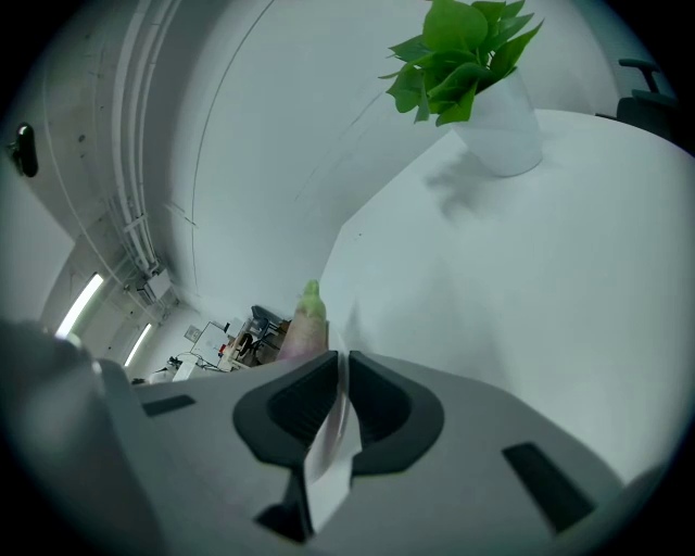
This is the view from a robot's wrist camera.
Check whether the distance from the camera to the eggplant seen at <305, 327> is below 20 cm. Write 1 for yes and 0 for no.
1
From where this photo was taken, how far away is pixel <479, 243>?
Along the camera's viewing axis, pixel <479, 243> is 12.6 cm out.
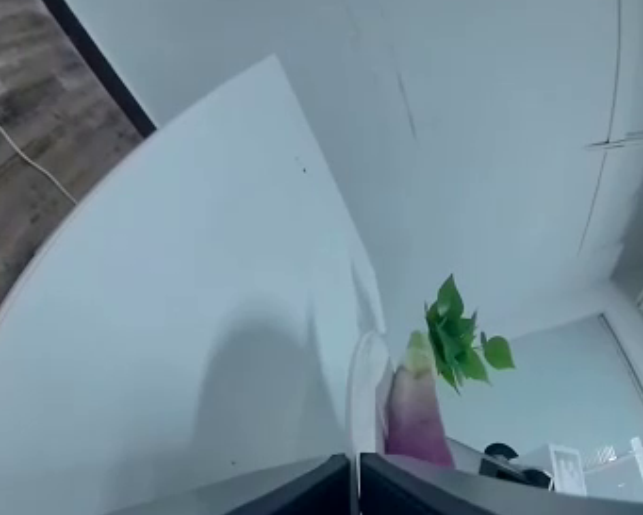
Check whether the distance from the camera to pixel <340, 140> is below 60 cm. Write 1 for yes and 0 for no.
0
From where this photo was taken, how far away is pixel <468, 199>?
Along the camera's viewing axis, pixel <468, 199> is 137.1 cm out.
